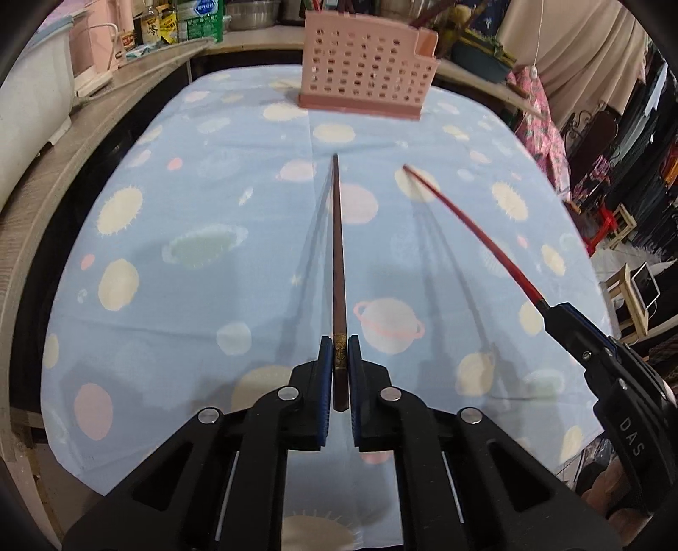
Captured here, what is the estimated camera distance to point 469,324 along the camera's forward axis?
0.617 feet

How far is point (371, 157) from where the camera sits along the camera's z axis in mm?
263

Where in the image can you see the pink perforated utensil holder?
(365, 72)

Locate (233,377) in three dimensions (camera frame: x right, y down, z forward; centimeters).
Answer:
(-6.8, 6.5, 14.8)

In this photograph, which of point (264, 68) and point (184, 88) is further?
point (264, 68)

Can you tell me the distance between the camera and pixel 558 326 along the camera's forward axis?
112mm

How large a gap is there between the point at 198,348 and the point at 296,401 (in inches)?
4.39

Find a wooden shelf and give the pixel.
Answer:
(64, 178)

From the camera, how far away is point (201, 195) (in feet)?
0.690

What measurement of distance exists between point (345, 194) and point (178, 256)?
0.511ft

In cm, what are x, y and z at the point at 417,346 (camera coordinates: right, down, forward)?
(5.5, 5.1, 17.4)

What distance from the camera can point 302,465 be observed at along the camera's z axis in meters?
0.128

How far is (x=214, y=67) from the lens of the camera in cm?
46.9

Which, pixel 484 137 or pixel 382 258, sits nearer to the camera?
pixel 382 258

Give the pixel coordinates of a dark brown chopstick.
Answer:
(337,254)

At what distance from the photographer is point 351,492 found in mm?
122

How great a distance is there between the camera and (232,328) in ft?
0.533

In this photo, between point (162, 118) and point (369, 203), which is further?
point (162, 118)

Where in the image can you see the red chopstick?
(470, 225)

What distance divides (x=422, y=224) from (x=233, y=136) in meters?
0.234

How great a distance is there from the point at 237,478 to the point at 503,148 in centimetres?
51.3
